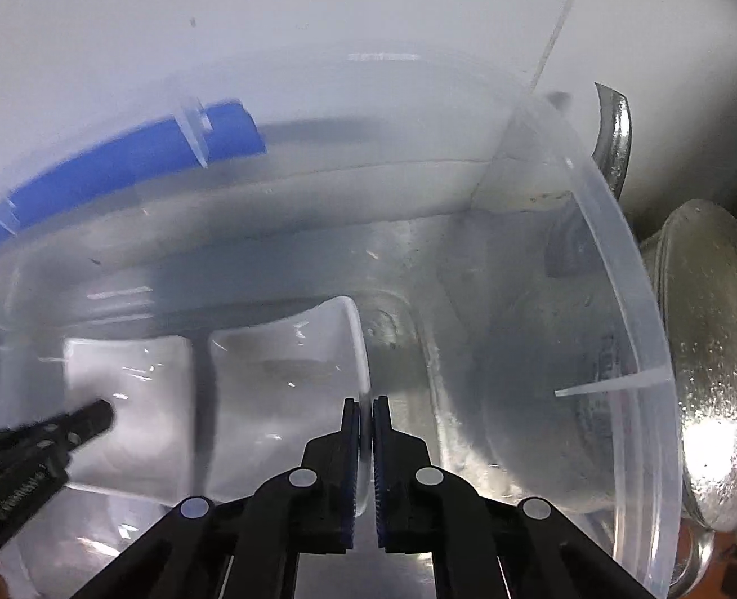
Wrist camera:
**Question:** how far away is the surface at x=380, y=431 from the camera in this shot
**Answer:** roughly 9.7 cm

**Question:** how far away is the surface at x=246, y=259 from the camera in this shot
**Answer:** roughly 20.3 cm

**Question:** how far away is the surface at x=451, y=545 from the camera in this shot
**Answer:** roughly 5.4 cm

**Question:** how far away is the surface at x=102, y=394 from the camera in this shot
**Answer:** roughly 16.5 cm

